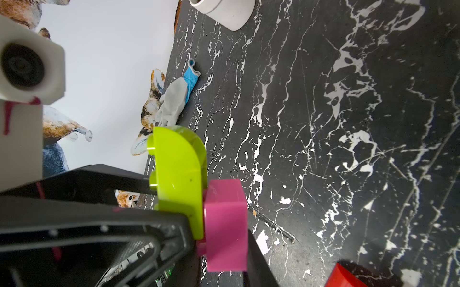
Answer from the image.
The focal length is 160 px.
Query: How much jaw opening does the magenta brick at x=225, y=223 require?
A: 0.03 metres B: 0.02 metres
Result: B: 0.02 metres
